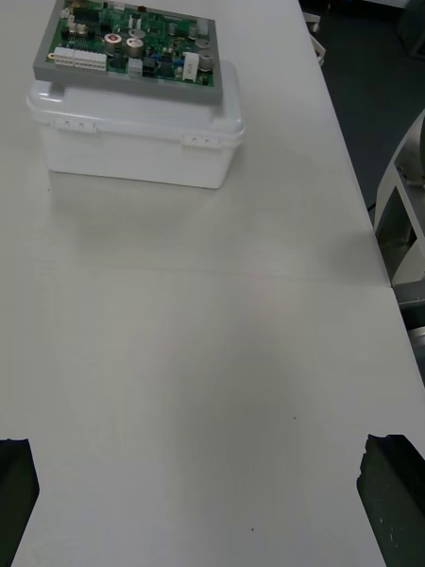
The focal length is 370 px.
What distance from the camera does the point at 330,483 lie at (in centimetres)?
36.0

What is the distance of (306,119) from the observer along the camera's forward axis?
673mm

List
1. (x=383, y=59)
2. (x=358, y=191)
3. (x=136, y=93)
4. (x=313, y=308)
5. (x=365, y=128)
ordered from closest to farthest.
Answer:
(x=136, y=93), (x=313, y=308), (x=358, y=191), (x=365, y=128), (x=383, y=59)

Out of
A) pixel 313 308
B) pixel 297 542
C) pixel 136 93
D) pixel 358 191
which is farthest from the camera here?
pixel 358 191

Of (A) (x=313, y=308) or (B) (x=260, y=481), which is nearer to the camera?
(B) (x=260, y=481)

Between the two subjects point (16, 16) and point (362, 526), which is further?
point (16, 16)

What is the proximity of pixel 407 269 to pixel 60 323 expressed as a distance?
411 millimetres

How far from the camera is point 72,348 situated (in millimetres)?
376

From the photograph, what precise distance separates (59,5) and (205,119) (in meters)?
0.22

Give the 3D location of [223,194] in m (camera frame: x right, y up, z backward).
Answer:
(0.015, 0.128, -0.531)

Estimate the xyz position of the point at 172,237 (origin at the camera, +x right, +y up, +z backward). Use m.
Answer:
(-0.051, 0.059, -0.473)

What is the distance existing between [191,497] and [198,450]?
0.04m

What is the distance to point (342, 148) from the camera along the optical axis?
64.8 centimetres

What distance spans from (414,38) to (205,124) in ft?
9.06

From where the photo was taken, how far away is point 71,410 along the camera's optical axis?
345 millimetres

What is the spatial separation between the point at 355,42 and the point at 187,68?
2639 mm

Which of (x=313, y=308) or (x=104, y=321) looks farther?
(x=313, y=308)

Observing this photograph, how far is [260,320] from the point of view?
43.8 centimetres

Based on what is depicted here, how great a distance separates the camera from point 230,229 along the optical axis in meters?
0.50

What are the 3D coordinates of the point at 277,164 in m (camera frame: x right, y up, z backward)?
(0.103, 0.189, -0.589)

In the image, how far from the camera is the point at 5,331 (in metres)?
0.37

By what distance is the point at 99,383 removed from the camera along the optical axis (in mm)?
364

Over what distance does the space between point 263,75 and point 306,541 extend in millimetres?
749
